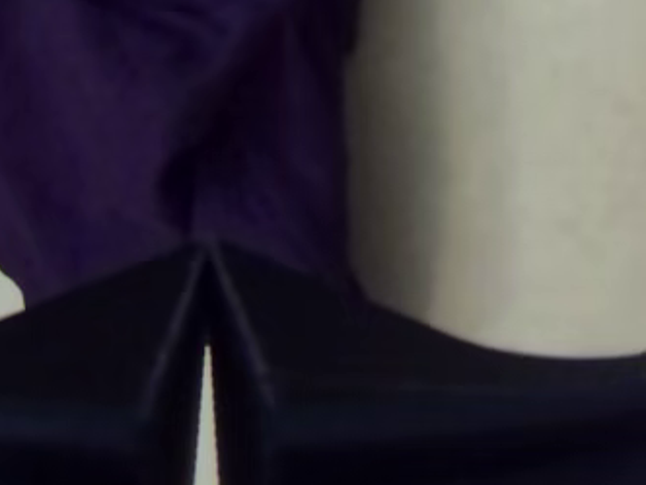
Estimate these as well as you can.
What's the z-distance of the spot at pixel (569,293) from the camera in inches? From the viewpoint of this photo, the spot at pixel (569,293) is 7.6 inches away.
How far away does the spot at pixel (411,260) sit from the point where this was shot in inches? In this image, the depth of the spot at pixel (411,260) is roughly 8.4 inches.
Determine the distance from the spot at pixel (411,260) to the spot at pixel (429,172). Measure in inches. The direct distance between the spot at pixel (411,260) and the spot at pixel (429,172) works out to 1.1 inches.
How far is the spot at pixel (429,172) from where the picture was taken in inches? Relative to the camera, the spot at pixel (429,172) sits at a depth of 8.2 inches.
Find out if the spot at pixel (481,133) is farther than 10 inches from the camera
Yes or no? No
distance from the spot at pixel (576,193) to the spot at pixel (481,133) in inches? Measured in 3D, the distance from the spot at pixel (576,193) to the spot at pixel (481,133) is 1.4 inches.
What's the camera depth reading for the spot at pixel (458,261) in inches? From where the picture was taken, the spot at pixel (458,261) is about 8.2 inches away.
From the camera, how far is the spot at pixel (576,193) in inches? The spot at pixel (576,193) sits 7.4 inches from the camera.
